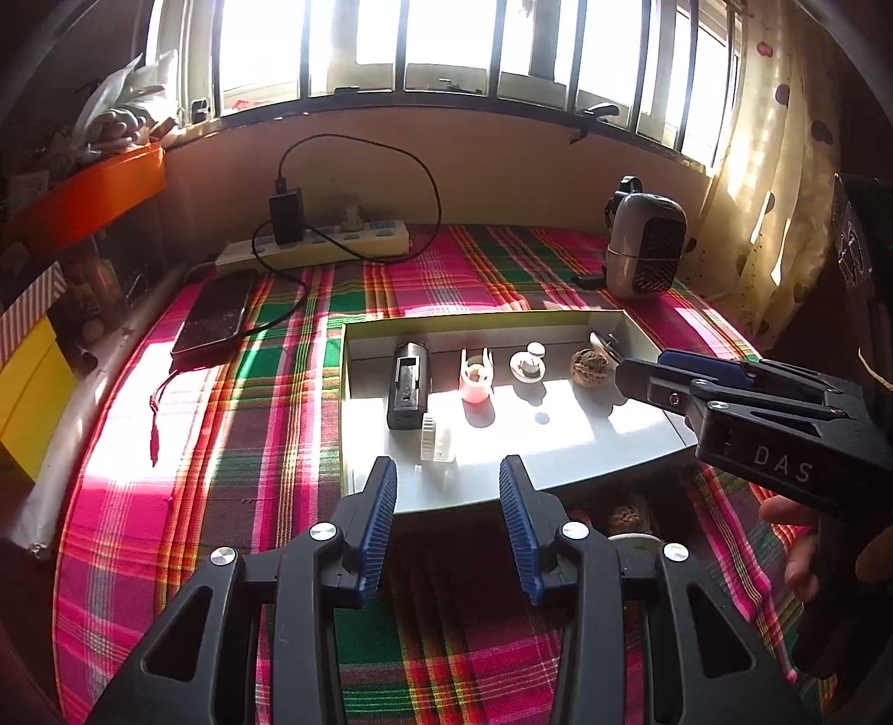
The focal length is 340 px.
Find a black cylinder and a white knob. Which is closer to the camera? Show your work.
Black cylinder: pixel (409, 385), depth: about 21.7 cm
White knob: pixel (529, 365), depth: about 24.3 cm
Compare the depths: 21.7 < 24.3
Answer: black cylinder
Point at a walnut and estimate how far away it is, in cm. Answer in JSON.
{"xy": [590, 365], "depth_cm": 23.9}
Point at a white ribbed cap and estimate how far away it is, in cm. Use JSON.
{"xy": [436, 440], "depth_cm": 18.3}
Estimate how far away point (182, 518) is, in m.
0.15
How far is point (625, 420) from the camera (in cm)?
23.2
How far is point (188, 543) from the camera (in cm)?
14.1
